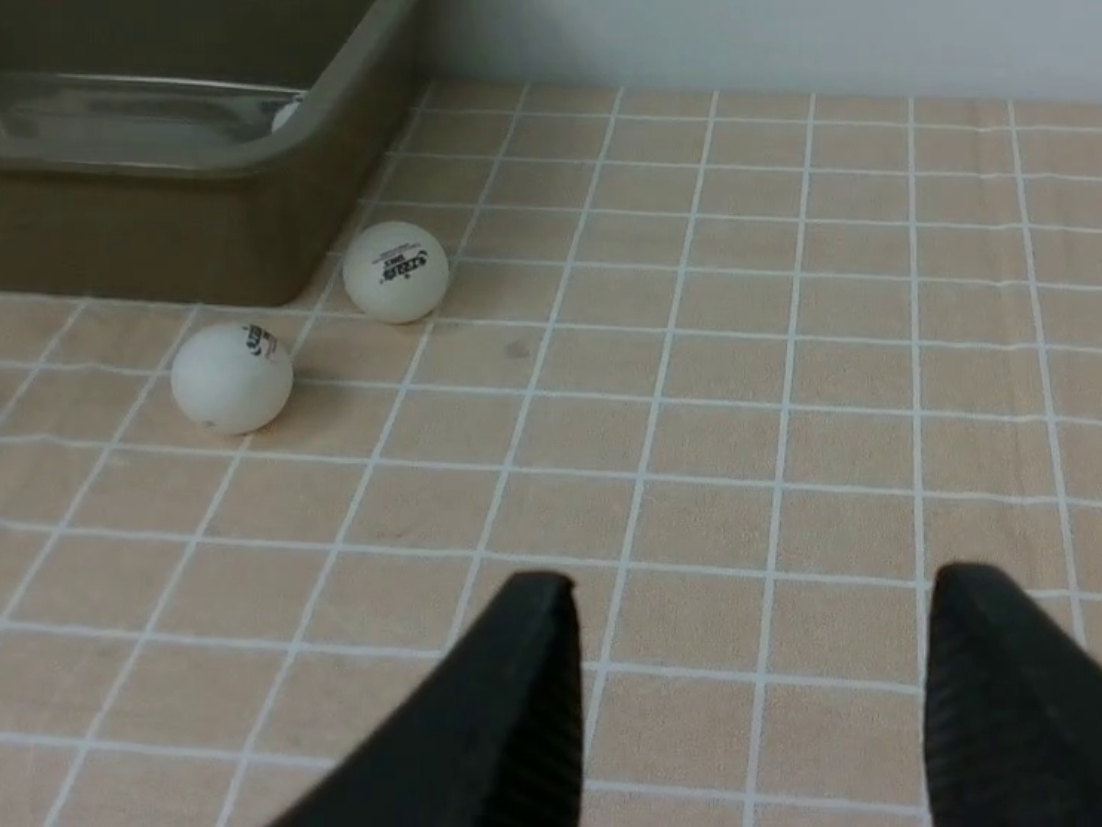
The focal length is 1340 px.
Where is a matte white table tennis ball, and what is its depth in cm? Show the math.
Pixel: (392, 260)
Edge pixels: (342, 272), (449, 272)
Size in pixels = 449 - 342 = 107 px
Actual size ≈ 4.0 cm
Distance = focal length × actual size / size in pixels = 1340 × 4.0 / 107 = 50.1 cm
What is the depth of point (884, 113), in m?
0.649
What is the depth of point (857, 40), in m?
0.648
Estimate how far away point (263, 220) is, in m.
0.504
